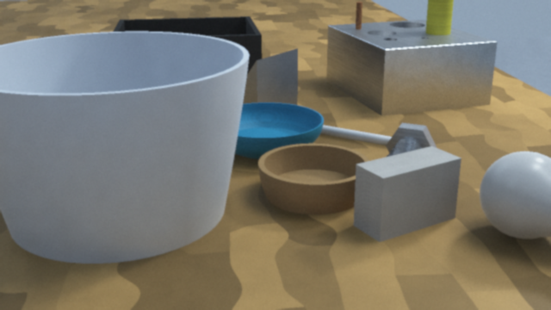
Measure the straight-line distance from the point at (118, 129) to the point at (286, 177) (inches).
6.5

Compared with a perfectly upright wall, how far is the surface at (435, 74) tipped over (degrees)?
0

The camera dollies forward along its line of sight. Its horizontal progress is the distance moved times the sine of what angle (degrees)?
69

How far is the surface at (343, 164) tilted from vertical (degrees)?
11

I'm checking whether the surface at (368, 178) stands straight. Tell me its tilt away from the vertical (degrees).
0

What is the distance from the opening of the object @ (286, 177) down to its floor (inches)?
0.7

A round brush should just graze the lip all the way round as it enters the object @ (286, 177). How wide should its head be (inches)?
2.7

